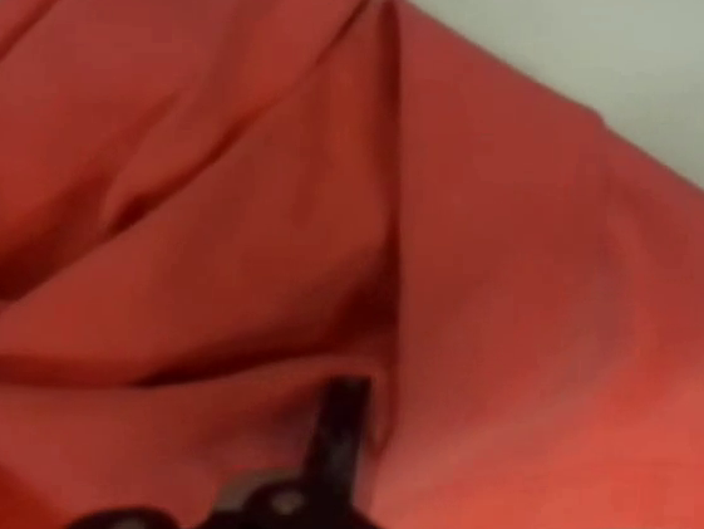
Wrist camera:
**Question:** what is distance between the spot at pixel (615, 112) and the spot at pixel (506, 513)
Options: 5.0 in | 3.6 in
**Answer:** 3.6 in

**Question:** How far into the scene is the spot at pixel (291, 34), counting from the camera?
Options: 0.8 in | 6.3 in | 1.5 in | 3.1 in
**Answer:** 6.3 in

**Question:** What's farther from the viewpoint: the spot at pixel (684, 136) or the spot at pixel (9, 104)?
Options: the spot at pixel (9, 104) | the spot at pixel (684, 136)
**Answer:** the spot at pixel (684, 136)

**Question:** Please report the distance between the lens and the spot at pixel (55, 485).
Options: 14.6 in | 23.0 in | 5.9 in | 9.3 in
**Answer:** 5.9 in

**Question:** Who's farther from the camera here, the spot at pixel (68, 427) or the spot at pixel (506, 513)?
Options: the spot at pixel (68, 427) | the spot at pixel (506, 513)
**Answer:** the spot at pixel (506, 513)

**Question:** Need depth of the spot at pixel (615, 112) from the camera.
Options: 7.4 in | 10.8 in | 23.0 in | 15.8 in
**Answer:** 7.4 in

